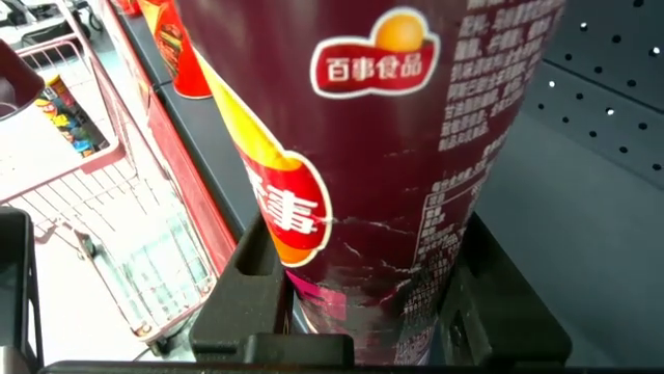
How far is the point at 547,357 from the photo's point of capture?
0.220 ft

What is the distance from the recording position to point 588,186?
252mm

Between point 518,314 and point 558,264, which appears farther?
point 558,264

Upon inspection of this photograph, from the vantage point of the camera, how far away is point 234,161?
276mm

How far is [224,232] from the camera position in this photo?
9.23 inches

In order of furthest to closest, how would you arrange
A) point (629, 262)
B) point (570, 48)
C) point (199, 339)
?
1. point (570, 48)
2. point (629, 262)
3. point (199, 339)

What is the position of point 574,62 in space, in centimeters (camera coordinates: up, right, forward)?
(10.7, 20.4, 28.6)

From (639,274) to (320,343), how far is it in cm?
23.7

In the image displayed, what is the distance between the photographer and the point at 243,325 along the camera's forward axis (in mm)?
74

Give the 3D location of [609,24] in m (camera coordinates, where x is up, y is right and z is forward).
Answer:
(0.126, 0.211, 0.259)

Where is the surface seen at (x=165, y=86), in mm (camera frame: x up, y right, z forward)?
(105, -169, 345)

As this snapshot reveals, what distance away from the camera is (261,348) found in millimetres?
68

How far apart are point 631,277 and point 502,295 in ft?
0.64

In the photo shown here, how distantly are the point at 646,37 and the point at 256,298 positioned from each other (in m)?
0.32

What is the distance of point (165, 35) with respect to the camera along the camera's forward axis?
308mm

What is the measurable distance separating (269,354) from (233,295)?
0.062 ft

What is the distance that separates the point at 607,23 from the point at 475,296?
295 millimetres

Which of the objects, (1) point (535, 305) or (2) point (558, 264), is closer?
(1) point (535, 305)

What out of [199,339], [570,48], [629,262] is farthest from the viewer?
[570,48]

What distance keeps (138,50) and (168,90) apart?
0.11 m

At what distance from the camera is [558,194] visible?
0.815 feet

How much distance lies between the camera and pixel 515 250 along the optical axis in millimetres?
221
